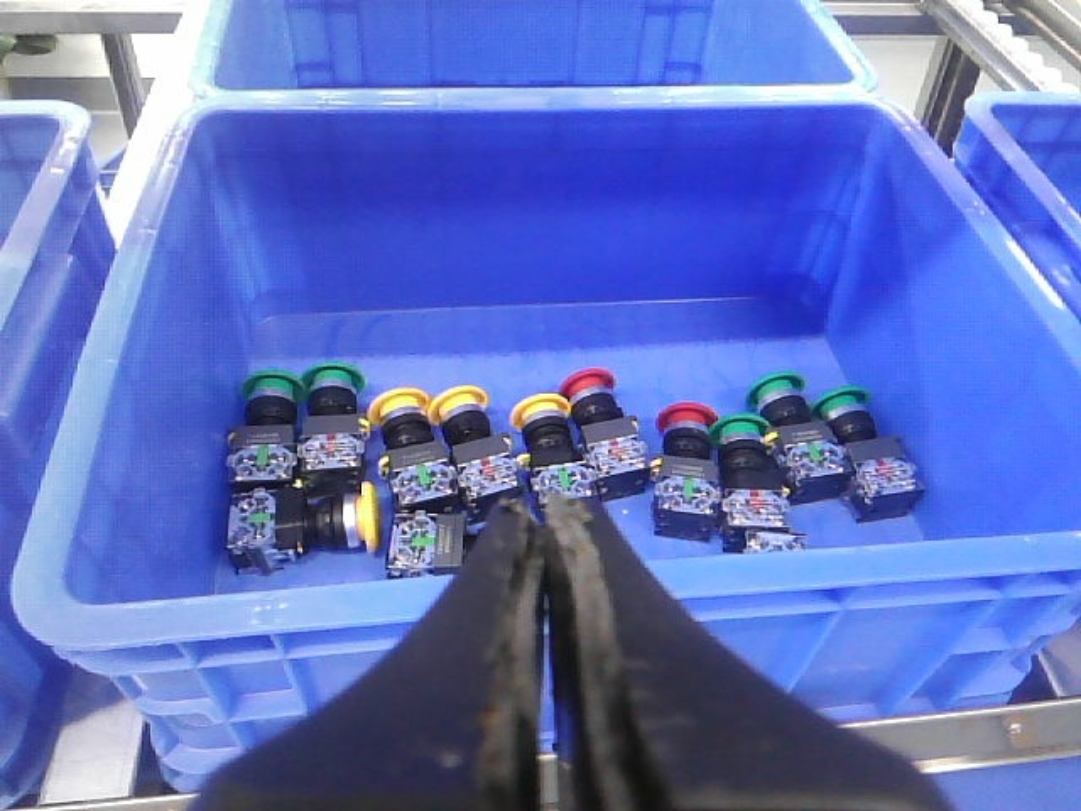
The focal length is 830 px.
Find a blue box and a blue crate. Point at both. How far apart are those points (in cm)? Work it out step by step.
Blue box: at (54, 235), depth: about 39.6 cm
Blue crate: at (260, 43), depth: about 62.1 cm
Offset across the image: about 18.0 cm
Depth offset = 62.1 - 39.6 = 22.5 cm
Straight-line distance = sqrt(offset across the image^2 + depth offset^2) = sqrt(18.0^2 + 22.5^2) = 28.8 cm
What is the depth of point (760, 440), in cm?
48.7
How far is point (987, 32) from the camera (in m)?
1.019
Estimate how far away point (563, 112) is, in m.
0.485
